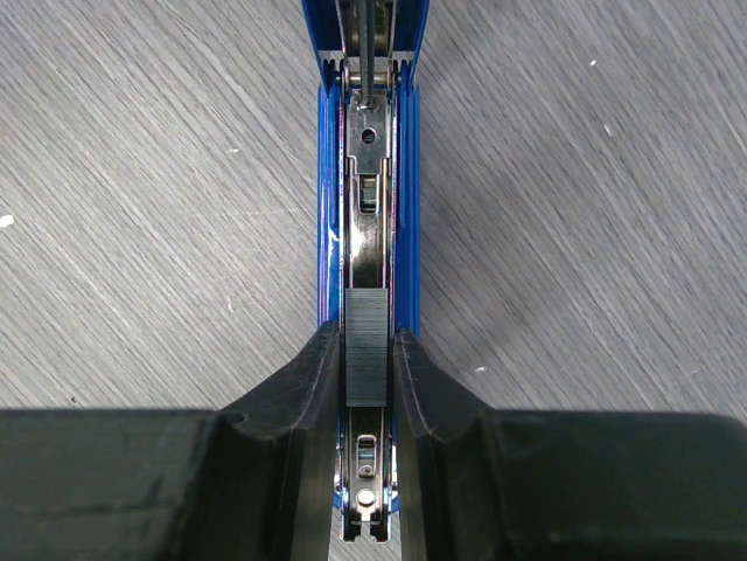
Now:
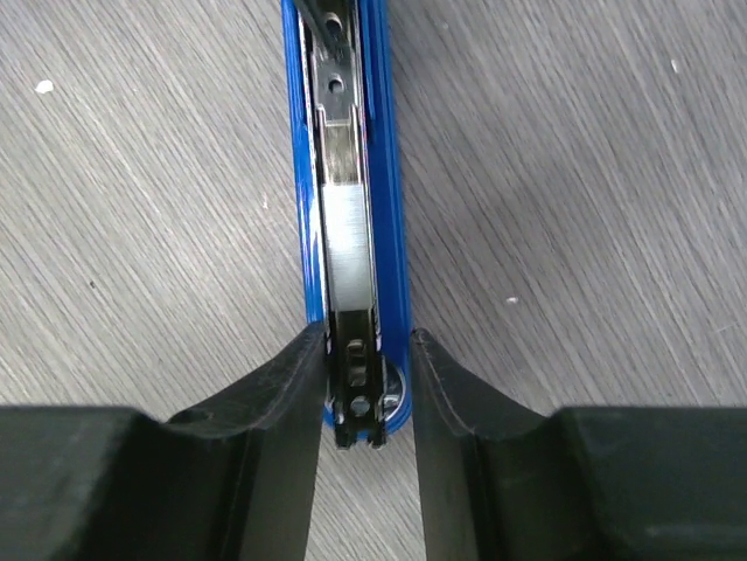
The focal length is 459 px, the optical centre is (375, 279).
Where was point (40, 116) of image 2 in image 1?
[4, 248]
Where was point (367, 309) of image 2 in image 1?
moved
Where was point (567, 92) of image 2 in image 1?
[507, 167]
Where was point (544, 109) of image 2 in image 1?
[487, 185]
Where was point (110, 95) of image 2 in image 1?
[68, 221]
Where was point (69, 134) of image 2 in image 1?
[34, 262]
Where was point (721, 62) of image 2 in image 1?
[652, 121]
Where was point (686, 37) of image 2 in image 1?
[615, 102]
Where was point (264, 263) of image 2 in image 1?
[235, 362]
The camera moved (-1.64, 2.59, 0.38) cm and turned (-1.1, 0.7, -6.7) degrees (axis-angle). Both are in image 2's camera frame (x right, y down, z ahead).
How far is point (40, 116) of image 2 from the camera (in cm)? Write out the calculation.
Same point in image 1: (4, 248)
Lens distortion: small
Corrected for the turn = (4, 248) rotated by (1.1, -0.7, 6.7) degrees = (1, 195)
Disparity in y = 195 - 116 = 79 px
Pixels from centre = 195 - 279 = -84 px
Depth = (focal length × move down - pixels from centre × move ahead) / disparity = (459 × 2.59 - (-84) × 0.38) / 79 = (1188.81 - (-31.92)) / 79 = 1220.73 / 79 = 15.5 cm
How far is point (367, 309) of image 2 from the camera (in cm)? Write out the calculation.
Same point in image 1: it moved, so can't triangulate
Estimated depth ≈ 13.5 cm
